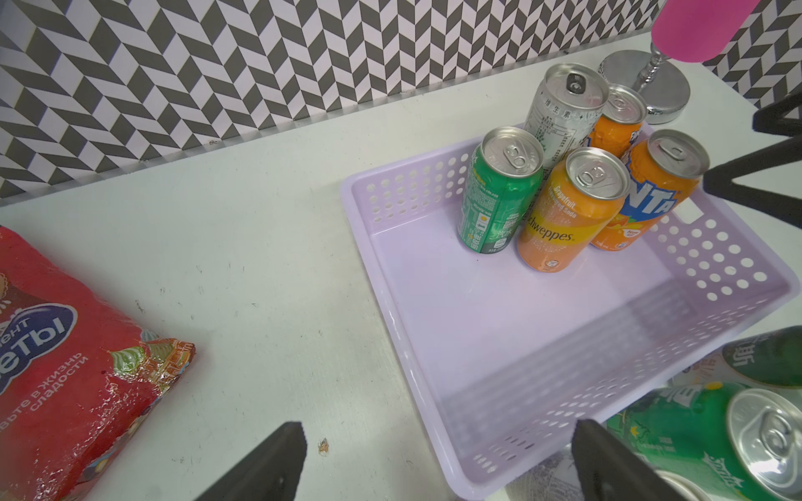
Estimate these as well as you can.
**Question:** If I nudge the green-and-gold can at pixel [714, 432] away from the orange can at pixel [580, 199], which way does it travel in the photo, right or left?
**Answer:** Right.

**Question:** Judging by the camera image, is 'the gripper is not to the left of the green-and-gold can at pixel [714, 432]' true or false?
**Answer:** False.

**Question:** Which way should the wrist camera pan, right or left, to push the lavender basket at pixel [527, 350] out of the image soonest?
**Answer:** Left.

**Question:** Suppose the picture were reflected as in a mirror. Where would the gripper sit relative to the outer green can at pixel [505, 176], right or left?
**Answer:** Right.

